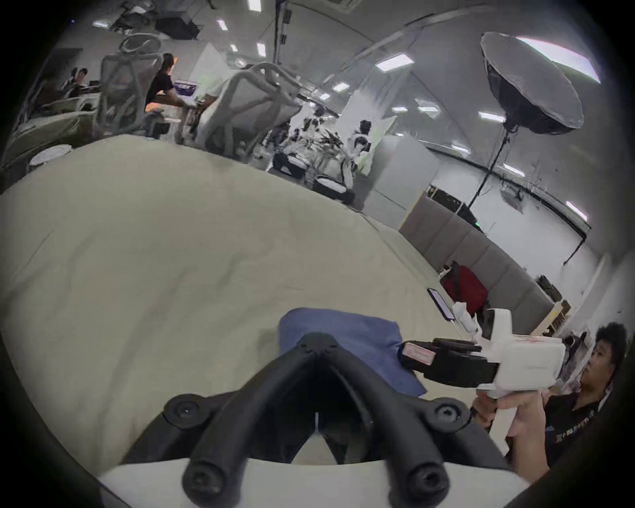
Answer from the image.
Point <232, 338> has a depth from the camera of 193 mm.
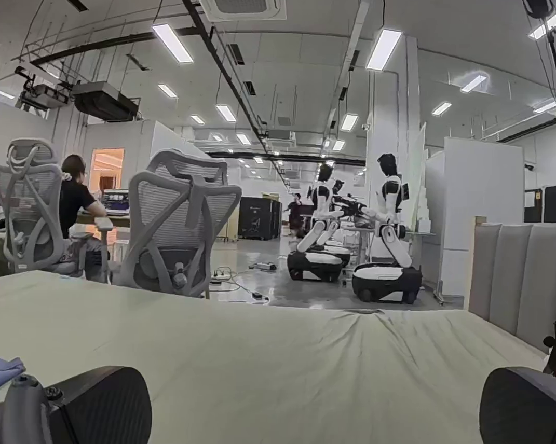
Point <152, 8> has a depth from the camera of 4351 mm.
